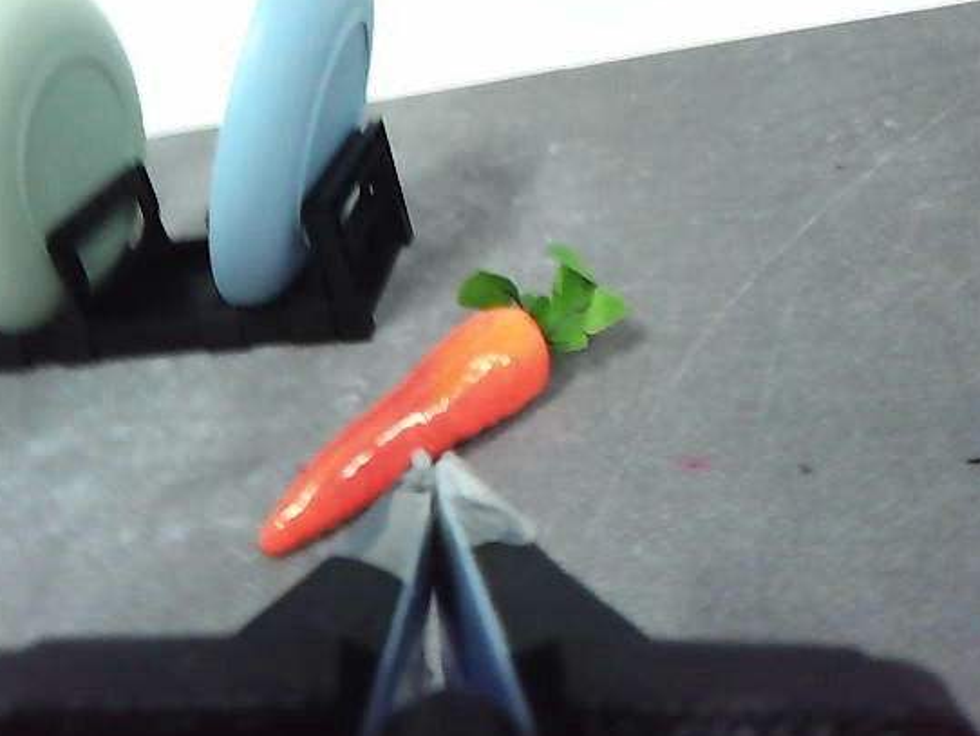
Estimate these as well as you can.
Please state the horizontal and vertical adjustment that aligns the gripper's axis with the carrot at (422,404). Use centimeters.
left by 0.5, down by 7.4
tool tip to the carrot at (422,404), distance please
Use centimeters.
18.7
